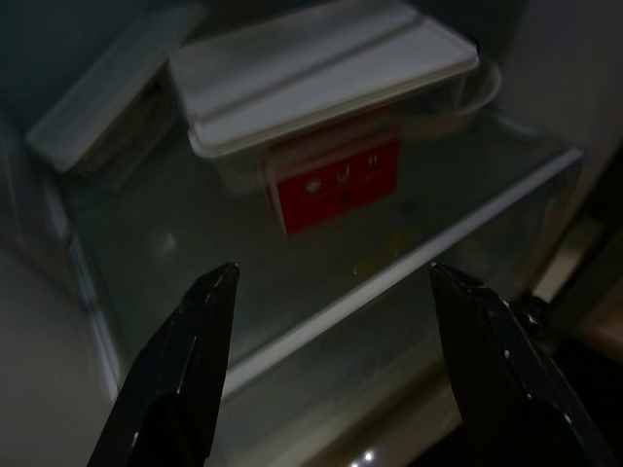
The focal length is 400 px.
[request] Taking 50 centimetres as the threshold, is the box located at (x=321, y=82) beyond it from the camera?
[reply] No.
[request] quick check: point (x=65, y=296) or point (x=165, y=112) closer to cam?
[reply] It looks like point (x=65, y=296) is nearer.
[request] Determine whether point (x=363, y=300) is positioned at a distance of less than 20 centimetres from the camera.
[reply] No.
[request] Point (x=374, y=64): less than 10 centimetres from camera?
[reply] No.
